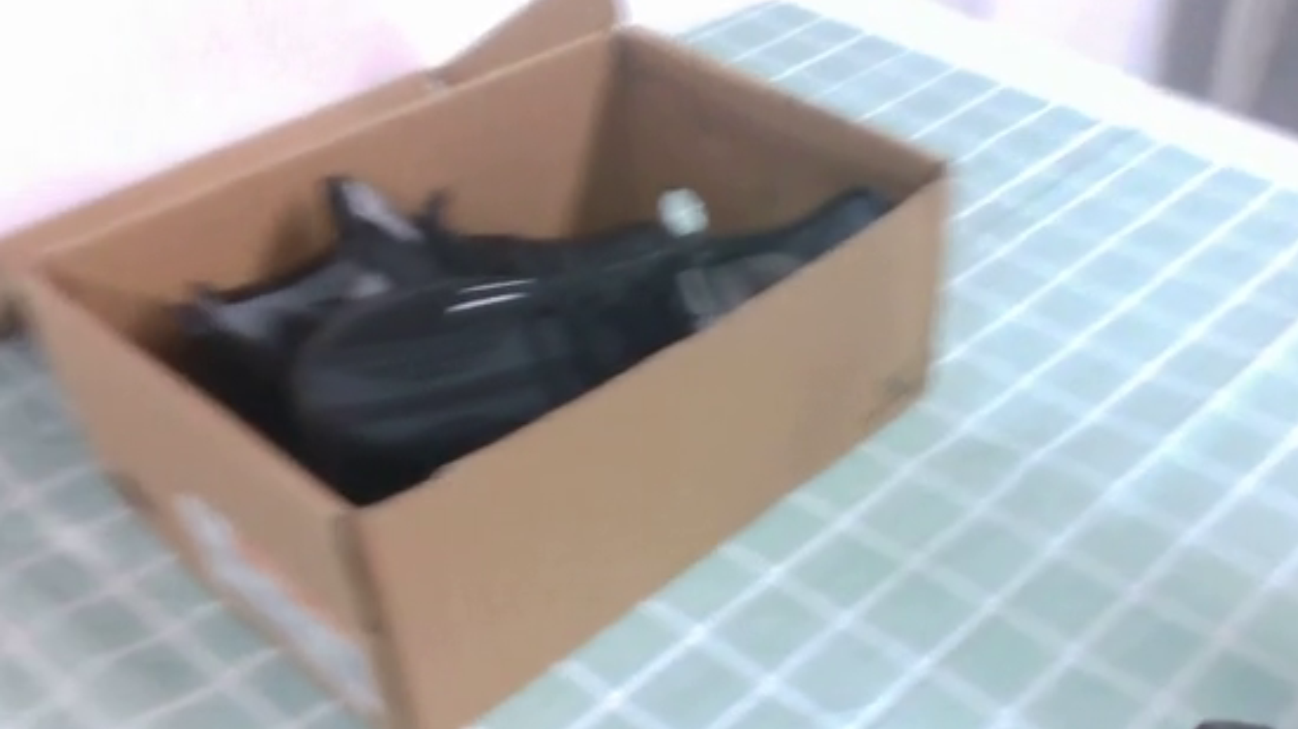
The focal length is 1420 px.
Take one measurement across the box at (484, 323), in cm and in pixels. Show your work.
True size ≈ 33.0 cm
Edges: (173, 542), (799, 102)
Size in pixels = sqrt((799 - 173)^2 + (542 - 102)^2) = 765 px
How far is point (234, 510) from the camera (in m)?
0.500
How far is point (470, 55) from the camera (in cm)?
81.7
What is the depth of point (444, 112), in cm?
66.6
